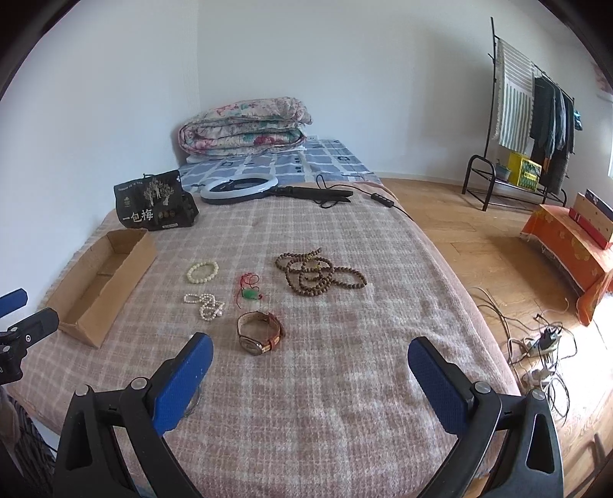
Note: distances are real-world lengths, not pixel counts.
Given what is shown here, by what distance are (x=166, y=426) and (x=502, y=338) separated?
94.1 centimetres

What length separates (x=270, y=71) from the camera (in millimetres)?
1228

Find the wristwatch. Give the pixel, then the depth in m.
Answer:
(261,331), 0.302 m

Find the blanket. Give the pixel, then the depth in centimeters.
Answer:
(326,402), 22.6 centimeters

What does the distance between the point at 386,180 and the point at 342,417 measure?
1.855m

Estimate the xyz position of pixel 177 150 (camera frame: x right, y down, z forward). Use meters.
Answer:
(-0.776, -0.689, 1.122)

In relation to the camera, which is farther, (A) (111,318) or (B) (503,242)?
(B) (503,242)

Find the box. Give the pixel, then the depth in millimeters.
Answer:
(134,252), 350 millimeters

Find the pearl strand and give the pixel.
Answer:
(205, 303)

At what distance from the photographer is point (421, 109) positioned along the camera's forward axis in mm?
1406

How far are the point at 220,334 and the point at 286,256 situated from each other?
18.6cm

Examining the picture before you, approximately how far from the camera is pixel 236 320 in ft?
1.036

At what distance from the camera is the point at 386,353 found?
271mm

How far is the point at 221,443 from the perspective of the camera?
7.18 inches

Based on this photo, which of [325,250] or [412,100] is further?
[412,100]

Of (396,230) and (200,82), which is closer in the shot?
(396,230)

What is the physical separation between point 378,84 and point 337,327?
1808 mm

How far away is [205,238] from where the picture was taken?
48.1 cm

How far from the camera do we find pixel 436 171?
1.742 metres

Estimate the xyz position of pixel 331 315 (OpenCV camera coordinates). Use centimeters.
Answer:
(3.1, 6.8, 32.1)

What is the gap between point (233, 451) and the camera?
0.177 meters
